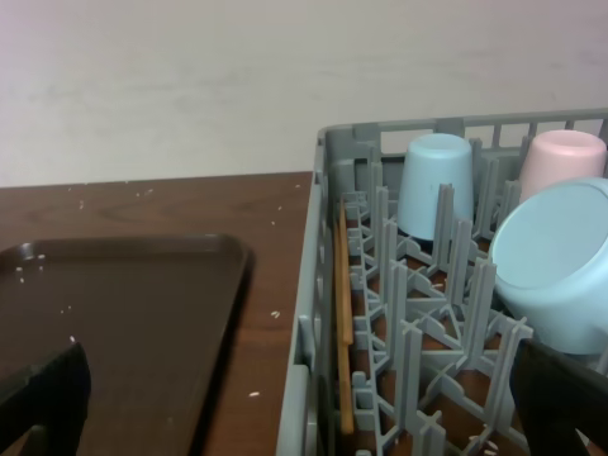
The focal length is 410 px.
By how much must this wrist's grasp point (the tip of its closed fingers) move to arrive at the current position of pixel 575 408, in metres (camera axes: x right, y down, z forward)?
(0.049, -0.002, -0.022)

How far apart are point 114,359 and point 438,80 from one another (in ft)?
1.638

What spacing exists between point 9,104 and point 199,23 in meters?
0.326

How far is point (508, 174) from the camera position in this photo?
465mm

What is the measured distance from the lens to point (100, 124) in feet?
2.016

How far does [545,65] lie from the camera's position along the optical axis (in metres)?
0.526

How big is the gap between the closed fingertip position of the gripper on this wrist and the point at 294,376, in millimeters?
87

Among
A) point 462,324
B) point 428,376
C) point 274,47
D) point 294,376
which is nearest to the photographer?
point 294,376

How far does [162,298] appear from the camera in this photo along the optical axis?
0.387m

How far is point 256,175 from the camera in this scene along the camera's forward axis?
626 mm

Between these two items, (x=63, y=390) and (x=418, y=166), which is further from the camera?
(x=418, y=166)

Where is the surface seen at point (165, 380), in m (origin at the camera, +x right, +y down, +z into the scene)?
(-0.103, 0.113, 0.304)

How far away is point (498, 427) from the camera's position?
239mm

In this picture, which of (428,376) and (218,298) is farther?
(218,298)

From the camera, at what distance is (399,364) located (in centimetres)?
21.9

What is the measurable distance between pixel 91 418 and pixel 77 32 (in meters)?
0.507

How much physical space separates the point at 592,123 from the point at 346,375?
418 mm

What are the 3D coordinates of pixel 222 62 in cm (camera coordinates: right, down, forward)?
(-11.1, -22.5, 55.7)

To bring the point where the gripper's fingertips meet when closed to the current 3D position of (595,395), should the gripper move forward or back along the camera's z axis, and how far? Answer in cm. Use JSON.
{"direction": "back", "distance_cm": 2.5}

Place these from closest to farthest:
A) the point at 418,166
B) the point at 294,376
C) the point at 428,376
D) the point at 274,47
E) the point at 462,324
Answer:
the point at 294,376, the point at 428,376, the point at 462,324, the point at 418,166, the point at 274,47

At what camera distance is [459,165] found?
356mm

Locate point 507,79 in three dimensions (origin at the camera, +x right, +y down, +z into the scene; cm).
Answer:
(26.8, -19.6, 53.9)

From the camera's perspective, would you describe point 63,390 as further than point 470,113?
No

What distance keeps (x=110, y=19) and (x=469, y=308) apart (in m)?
0.562

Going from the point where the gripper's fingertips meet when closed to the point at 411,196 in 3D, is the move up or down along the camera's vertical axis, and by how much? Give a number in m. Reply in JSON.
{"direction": "up", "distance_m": 0.064}

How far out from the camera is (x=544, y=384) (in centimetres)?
8.2

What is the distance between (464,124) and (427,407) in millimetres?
324
